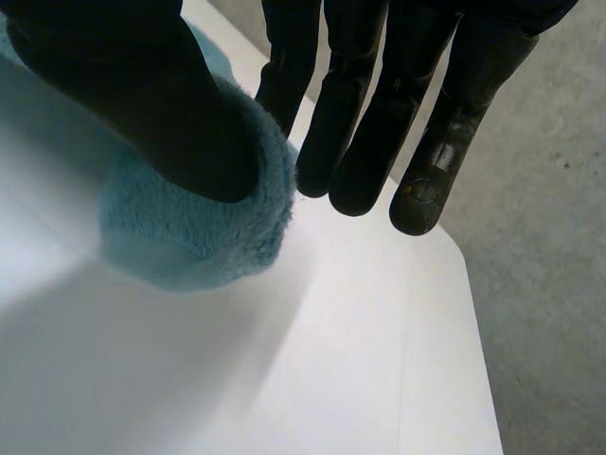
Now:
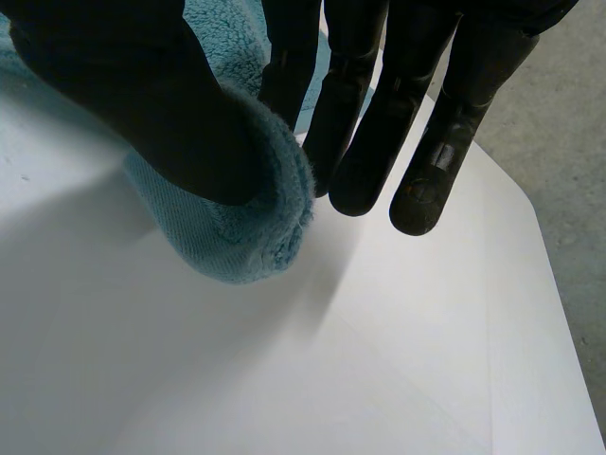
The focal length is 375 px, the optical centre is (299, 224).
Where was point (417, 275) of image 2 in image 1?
[330, 347]
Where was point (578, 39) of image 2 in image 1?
[490, 111]
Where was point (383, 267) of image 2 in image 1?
[295, 344]
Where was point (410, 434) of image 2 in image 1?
out of view
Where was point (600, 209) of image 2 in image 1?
[522, 259]
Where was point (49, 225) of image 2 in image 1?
out of view
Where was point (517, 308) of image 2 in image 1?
[434, 367]
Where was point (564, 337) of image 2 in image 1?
[482, 390]
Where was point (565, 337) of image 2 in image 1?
[483, 389]
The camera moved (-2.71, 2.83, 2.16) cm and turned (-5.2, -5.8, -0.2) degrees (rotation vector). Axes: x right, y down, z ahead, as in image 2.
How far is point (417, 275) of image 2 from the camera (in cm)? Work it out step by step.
In image 1: (330, 347)
Lens distortion: small
Corrected for the turn = (330, 347) rotated by (5.2, 5.8, 0.2) degrees = (367, 312)
Shift in x = 367 - 417 = -50 px
Pixels from centre = 367 - 299 = 68 px
Depth = (focal length * move right - pixels from centre * move ahead) / shift = (375 * (-2.71) - 68 * 2.16) / (-50) = (-1016.25 - 146.88) / (-50) = -1163.13 / (-50) = 23.3 cm
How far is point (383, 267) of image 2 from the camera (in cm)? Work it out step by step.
In image 1: (295, 344)
Lens distortion: small
Corrected for the turn = (295, 344) rotated by (5.2, 5.8, 0.2) degrees = (332, 308)
Shift in x = 332 - 383 = -51 px
Pixels from centre = 332 - 299 = 33 px
Depth = (focal length * move right - pixels from centre * move ahead) / shift = (375 * (-2.71) - 33 * 2.16) / (-51) = (-1016.25 - 71.28) / (-51) = -1087.53 / (-51) = 21.3 cm
